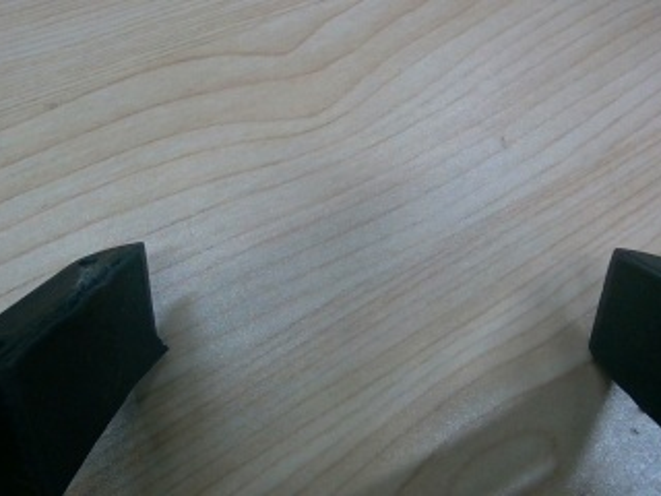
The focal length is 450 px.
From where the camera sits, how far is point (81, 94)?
12.5 cm

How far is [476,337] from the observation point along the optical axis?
96 millimetres

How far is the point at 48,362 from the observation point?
60 millimetres

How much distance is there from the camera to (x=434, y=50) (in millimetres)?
132

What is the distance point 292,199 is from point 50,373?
2.55 inches

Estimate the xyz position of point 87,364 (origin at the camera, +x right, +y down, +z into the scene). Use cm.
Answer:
(-3.7, 1.8, 6.8)

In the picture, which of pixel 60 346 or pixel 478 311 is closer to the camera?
pixel 60 346

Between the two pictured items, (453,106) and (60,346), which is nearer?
(60,346)

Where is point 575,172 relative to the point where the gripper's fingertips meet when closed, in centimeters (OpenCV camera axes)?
(5.3, -2.7, 0.1)

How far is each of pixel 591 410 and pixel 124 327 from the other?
0.299ft

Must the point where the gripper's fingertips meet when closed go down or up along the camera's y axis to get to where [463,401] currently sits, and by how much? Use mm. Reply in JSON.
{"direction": "down", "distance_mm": 24}

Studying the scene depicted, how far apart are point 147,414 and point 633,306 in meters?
0.09

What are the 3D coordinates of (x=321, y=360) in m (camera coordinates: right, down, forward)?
(-0.002, 0.024, 0.094)

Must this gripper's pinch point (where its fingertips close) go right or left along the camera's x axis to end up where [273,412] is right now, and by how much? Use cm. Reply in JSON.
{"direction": "left", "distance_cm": 2.1}

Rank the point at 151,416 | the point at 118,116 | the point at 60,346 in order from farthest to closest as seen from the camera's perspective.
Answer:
the point at 118,116 > the point at 151,416 > the point at 60,346

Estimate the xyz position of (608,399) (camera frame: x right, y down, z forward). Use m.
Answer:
(0.057, 0.031, 0.091)

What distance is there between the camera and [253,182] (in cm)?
11.3

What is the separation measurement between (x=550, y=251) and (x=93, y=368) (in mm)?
97

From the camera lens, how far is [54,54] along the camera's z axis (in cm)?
13.2

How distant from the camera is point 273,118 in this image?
0.399 ft

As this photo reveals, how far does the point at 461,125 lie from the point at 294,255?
58 mm

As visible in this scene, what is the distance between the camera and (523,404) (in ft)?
0.30

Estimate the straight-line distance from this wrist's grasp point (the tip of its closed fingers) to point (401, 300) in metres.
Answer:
0.02

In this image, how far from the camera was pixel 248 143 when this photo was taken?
11.8cm

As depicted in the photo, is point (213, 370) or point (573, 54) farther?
point (573, 54)

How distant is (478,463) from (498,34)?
0.12 m

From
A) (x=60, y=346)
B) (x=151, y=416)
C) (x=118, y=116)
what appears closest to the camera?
(x=60, y=346)
